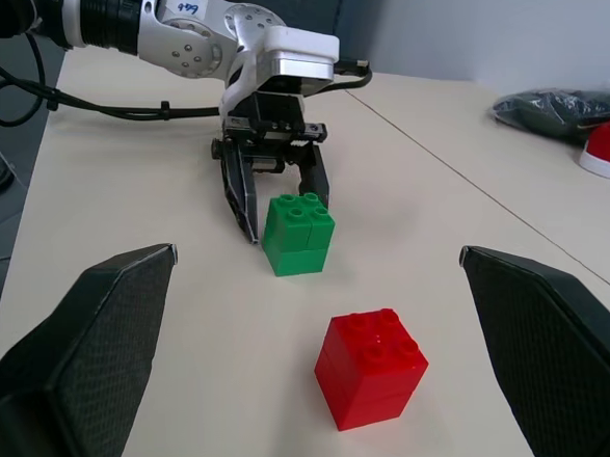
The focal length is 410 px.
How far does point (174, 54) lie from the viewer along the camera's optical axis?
12.04 inches

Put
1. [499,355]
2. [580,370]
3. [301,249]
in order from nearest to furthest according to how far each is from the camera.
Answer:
[580,370] < [499,355] < [301,249]

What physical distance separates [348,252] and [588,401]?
0.219 m

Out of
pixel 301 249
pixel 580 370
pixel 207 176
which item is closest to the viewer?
pixel 580 370

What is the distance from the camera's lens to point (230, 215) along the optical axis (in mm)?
288

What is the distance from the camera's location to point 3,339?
0.586 feet

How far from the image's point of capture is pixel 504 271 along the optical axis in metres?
0.084

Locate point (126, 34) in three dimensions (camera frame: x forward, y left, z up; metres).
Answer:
(0.292, 0.130, 0.141)

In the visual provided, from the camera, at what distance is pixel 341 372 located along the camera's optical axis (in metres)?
0.168

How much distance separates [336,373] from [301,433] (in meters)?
0.028

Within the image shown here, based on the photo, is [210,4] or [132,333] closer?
[132,333]

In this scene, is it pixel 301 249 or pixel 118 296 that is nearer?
pixel 118 296

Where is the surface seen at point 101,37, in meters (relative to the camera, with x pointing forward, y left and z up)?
(0.295, 0.150, 0.141)

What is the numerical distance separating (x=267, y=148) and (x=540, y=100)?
522mm

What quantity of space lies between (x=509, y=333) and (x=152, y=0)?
1.024ft

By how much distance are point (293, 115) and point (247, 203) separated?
0.070 m

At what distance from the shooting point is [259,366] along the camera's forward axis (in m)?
0.192

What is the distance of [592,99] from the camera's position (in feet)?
1.981

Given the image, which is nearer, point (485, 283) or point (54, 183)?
point (485, 283)

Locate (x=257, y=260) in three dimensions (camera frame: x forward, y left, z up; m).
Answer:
(0.255, 0.030, -0.020)

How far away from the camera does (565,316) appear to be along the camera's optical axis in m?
0.067

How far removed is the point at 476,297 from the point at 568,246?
12.17 inches

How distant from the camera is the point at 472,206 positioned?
1.243 feet
